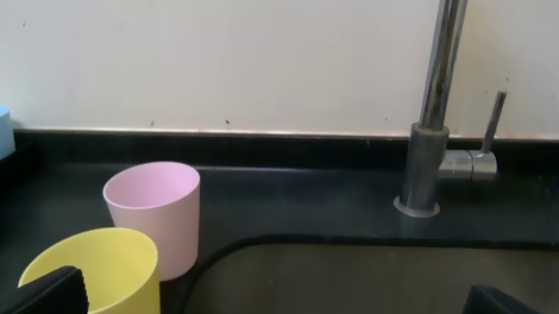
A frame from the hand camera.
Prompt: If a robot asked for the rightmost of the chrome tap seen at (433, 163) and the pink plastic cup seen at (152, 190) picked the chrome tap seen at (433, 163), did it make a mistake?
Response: no

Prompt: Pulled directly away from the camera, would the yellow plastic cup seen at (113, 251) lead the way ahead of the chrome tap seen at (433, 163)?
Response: no

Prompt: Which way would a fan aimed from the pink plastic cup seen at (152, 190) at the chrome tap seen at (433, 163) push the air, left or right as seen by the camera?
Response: right

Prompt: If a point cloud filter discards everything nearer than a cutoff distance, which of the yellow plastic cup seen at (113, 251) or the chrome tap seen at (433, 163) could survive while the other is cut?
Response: the chrome tap

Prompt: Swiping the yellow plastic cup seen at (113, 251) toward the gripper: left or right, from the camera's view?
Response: right

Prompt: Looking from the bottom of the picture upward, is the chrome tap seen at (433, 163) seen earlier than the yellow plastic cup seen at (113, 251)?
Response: no

